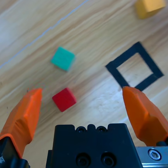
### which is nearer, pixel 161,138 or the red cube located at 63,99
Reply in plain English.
Out of pixel 161,138 and the red cube located at 63,99, closest to the camera is pixel 161,138.

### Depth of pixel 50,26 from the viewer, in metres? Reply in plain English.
The distance from the camera to pixel 50,26 is 0.331 m.

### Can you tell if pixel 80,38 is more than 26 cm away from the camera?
Yes

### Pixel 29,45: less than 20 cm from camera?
No

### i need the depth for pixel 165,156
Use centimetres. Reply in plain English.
Relative to the camera, pixel 165,156 sits at a depth of 7.0 cm.

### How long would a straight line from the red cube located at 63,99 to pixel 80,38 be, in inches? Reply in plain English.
The real-world distance between the red cube located at 63,99 and pixel 80,38 is approximately 6.1 in.

